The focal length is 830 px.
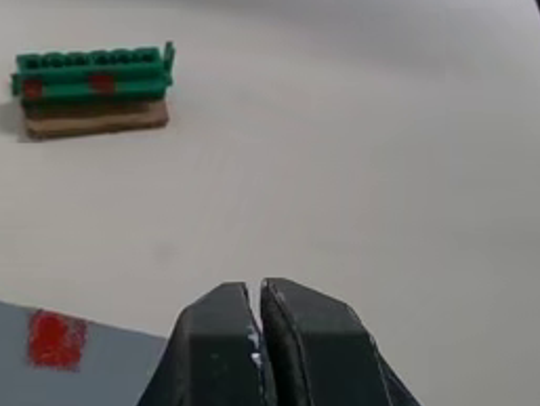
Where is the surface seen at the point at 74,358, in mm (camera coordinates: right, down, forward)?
(-31, 25, 128)

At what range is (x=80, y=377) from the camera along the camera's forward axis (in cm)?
12.6

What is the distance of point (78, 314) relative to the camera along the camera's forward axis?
0.195 metres

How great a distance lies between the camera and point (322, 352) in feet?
0.241

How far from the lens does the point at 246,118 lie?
0.257 m

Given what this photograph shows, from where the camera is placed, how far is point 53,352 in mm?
128

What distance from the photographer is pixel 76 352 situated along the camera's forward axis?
0.129 m

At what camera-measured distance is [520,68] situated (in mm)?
305

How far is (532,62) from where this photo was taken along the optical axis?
30.9 cm

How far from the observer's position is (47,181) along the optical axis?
0.222m
